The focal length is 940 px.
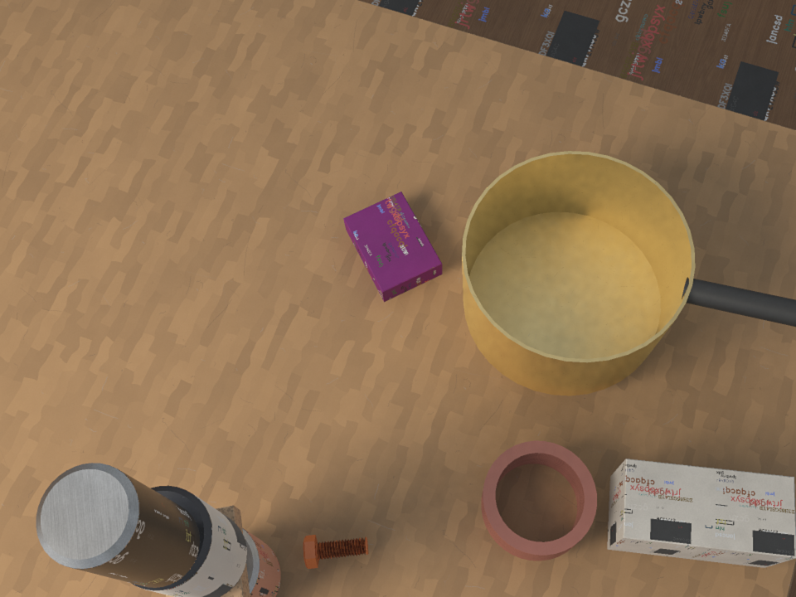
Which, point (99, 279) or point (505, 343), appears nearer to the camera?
point (505, 343)

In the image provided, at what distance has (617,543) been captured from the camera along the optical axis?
791mm

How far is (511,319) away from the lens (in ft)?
2.992

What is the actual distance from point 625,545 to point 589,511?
0.040 m

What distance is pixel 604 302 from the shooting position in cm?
91.4

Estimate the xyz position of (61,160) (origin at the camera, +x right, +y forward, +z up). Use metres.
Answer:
(-0.360, 1.007, 0.148)

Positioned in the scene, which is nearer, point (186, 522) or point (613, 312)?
point (186, 522)

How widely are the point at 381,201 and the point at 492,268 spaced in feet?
0.427

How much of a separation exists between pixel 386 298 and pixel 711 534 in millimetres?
365

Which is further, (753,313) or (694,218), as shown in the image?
(694,218)

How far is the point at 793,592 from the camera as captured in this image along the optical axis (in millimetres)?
1642

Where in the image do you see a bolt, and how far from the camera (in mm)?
(331, 549), 828 mm

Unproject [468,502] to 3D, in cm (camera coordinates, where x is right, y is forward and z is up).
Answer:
(6.4, 85.5, -18.5)

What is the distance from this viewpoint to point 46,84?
104.3cm

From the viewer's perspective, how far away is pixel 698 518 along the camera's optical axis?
75.9cm

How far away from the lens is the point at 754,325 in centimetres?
90.2

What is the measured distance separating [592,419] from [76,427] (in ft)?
1.604

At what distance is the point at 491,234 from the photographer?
933mm
